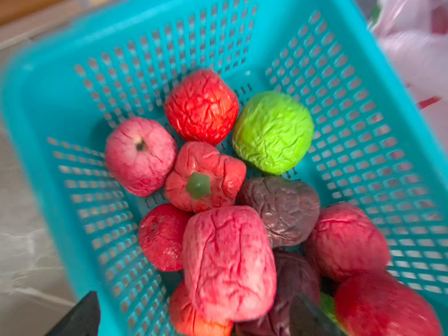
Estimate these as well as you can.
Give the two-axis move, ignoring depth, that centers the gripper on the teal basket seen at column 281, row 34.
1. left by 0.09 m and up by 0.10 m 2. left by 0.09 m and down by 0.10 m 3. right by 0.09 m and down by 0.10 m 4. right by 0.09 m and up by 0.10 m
4

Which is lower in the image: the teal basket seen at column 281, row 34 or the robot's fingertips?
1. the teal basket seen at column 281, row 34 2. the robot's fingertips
2

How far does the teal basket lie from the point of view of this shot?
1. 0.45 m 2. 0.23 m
2

